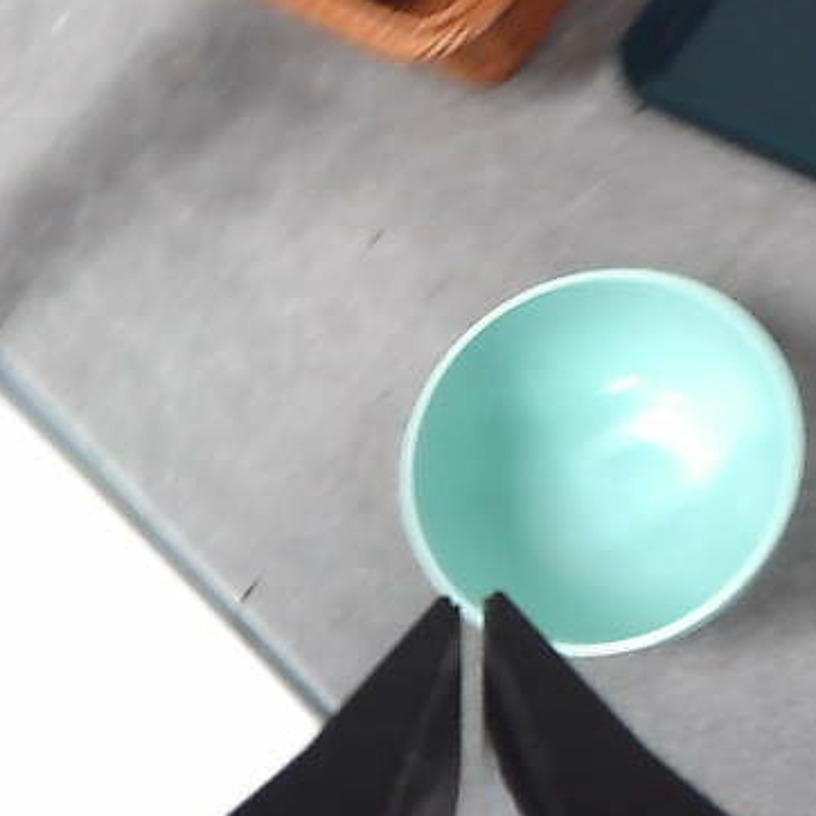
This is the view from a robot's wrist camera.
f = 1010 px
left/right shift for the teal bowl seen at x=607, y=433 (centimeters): right by 5
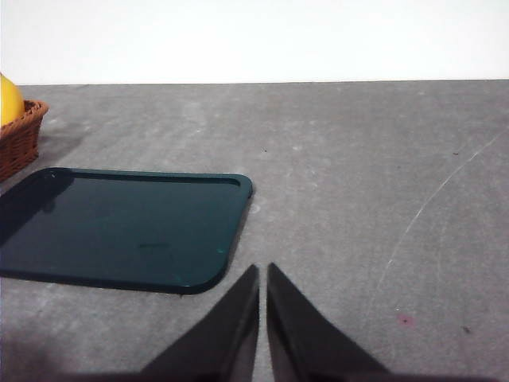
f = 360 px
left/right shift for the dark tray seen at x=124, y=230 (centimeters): left by 13
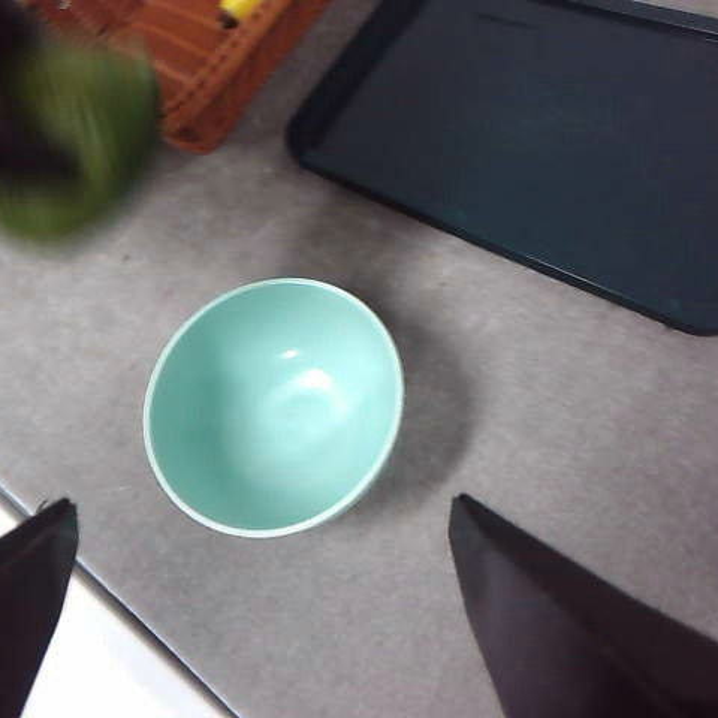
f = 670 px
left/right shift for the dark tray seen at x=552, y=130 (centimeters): right by 15
